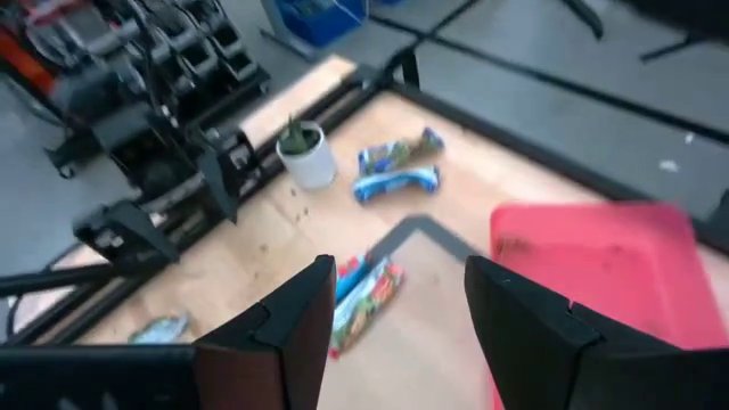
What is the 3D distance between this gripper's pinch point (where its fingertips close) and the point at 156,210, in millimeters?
338

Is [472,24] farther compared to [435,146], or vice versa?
[472,24]

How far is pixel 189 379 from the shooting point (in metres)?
0.035

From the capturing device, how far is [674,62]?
1698 mm

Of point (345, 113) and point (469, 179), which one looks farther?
point (345, 113)

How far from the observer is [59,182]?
7.100ft

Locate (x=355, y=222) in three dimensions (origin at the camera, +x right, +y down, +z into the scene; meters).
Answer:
(-0.014, 0.022, 0.537)

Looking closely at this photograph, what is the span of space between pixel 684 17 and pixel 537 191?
2.031 m

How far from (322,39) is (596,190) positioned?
231.6 centimetres

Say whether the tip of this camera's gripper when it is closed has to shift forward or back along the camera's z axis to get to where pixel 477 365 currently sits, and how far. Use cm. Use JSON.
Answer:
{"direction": "forward", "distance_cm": 28.5}

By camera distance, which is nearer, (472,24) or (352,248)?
(352,248)

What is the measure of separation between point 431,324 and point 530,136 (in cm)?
145.3

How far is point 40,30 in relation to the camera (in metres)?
1.595

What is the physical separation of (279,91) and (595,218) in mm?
2074

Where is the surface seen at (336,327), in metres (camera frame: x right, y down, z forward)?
(-0.035, 0.142, 0.436)

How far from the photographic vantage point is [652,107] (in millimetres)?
1580

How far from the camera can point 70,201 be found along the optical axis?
2039 millimetres

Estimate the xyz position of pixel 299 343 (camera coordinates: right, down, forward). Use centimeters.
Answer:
(-1.2, 2.4, 6.6)

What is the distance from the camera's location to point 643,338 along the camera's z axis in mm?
61

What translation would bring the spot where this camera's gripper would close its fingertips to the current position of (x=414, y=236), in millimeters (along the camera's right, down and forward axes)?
(55, 21, 392)

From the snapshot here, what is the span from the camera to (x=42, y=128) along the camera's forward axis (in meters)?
2.133

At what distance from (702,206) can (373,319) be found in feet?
4.774

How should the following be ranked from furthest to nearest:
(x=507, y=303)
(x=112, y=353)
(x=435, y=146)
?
1. (x=435, y=146)
2. (x=507, y=303)
3. (x=112, y=353)

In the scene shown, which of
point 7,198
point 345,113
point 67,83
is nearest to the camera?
point 67,83

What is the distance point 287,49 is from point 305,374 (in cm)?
270.0

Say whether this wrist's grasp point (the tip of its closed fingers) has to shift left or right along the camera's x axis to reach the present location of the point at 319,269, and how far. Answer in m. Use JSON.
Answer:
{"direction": "left", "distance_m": 0.022}

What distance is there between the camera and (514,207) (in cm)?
42.7
